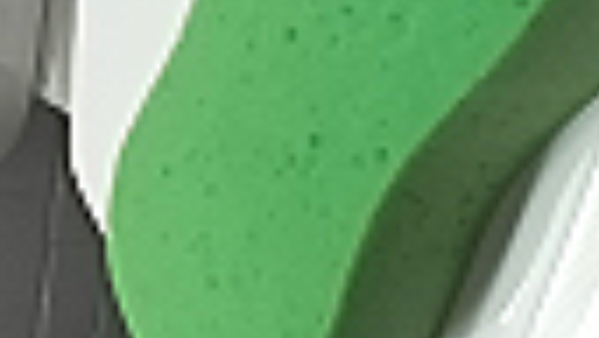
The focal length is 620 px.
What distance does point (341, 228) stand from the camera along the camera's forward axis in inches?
6.18

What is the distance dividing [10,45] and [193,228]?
0.287 m

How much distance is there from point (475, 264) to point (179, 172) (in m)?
0.100

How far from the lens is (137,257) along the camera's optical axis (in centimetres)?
22.4

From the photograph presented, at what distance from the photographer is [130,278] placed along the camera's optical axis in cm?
22.9

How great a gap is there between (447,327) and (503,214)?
0.047 meters

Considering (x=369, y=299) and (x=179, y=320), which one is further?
(x=179, y=320)

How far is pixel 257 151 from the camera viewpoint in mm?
177

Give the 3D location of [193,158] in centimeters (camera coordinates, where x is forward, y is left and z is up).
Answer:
(19.8, 3.3, 0.4)

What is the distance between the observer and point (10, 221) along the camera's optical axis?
77.3 centimetres

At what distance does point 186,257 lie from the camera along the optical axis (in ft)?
0.671

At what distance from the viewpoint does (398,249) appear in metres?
0.163

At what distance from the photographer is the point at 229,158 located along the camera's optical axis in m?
0.186

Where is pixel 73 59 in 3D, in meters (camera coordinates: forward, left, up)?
(0.417, 0.147, 0.072)

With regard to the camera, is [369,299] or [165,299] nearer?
[369,299]

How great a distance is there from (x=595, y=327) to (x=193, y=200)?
126mm

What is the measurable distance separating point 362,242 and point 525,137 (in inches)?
2.05

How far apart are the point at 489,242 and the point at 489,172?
0.116 feet

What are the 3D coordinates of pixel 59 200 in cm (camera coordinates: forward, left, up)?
(80.4, 29.5, -3.8)

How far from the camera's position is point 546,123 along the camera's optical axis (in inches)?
6.22
